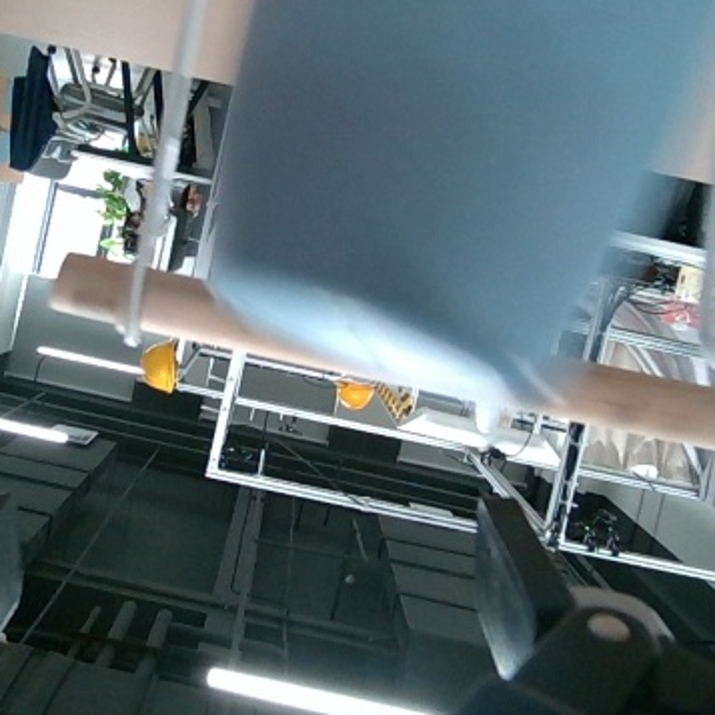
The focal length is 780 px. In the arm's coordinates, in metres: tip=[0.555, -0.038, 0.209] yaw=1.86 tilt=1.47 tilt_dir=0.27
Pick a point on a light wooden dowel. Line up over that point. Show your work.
Light wooden dowel: at (661, 409)
Going straight down, the gripper lands at: (288, 356)
Gap right in the image ≈ 0.080 m
Gap up in the image ≈ 0.000 m
Image right, in the arm's axes = (cos(yaw), sin(yaw)) = (cos(1.86), sin(1.86)) = (-0.285, 0.958)
Image up, in the arm's axes = (-sin(yaw), cos(yaw)) = (-0.958, -0.285)
Move = gap right × image right + gap up × image up = 0.080 × (-0.285, 0.958) + 0.000 × (-0.958, -0.285) = (-0.023, 0.077) m
New position = tip + move = (0.555, -0.038) + (-0.023, 0.077) = (0.532, 0.039) m
Length of the move = √((-0.023)² + 0.077²) = 0.080 m
Lined up to begin with (within 0.02 m)? 0.080 ≥ 0.02, so no
